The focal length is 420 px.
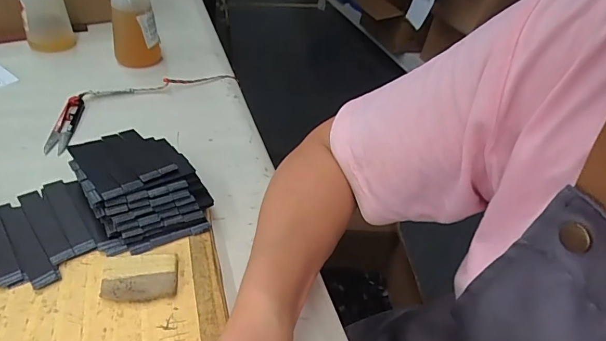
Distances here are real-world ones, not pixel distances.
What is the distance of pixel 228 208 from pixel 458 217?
202 millimetres

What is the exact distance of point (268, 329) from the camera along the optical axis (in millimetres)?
216

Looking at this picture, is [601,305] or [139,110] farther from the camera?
[139,110]

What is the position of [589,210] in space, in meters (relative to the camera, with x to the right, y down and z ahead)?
(0.129, 0.018, 0.201)

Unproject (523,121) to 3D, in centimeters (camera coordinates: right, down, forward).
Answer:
(12.1, -2.7, 24.4)

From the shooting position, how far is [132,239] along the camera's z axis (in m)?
0.33

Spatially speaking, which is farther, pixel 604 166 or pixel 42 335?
pixel 42 335

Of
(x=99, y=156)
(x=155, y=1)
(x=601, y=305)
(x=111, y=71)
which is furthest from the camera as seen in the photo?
(x=155, y=1)

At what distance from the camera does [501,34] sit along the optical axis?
25.1cm

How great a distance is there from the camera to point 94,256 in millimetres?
314

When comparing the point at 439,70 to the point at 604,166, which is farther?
the point at 439,70

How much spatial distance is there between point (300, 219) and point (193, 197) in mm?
108

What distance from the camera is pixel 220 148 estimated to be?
1.522 ft

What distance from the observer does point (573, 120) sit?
22.0cm

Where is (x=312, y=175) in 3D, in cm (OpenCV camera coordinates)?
(0.7, 0.5, 33.7)

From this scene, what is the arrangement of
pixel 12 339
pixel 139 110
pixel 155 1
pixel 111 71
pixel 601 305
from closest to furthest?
pixel 601 305 < pixel 12 339 < pixel 139 110 < pixel 111 71 < pixel 155 1

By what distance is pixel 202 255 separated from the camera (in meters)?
0.33

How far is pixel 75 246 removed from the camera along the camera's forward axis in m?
0.32

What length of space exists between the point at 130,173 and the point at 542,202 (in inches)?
12.14

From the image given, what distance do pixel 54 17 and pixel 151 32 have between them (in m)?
0.16

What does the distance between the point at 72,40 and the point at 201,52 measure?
211 mm

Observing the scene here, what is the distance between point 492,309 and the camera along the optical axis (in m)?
0.24

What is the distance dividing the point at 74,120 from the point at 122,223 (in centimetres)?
21.5
